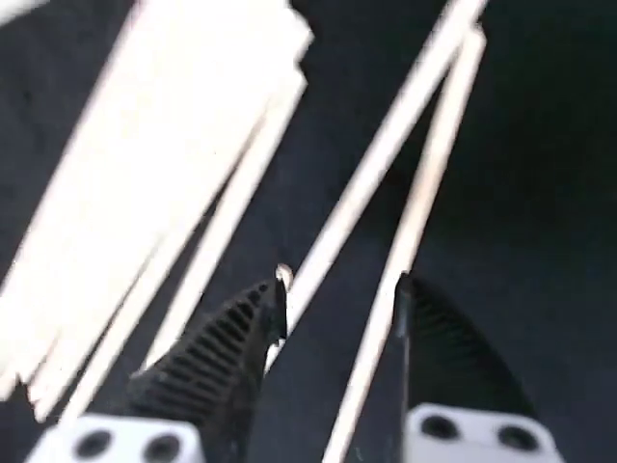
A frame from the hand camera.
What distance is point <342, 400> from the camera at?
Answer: 7.2 inches
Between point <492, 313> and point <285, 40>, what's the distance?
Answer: 4.6 inches
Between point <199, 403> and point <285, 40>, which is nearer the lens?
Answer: point <199, 403>
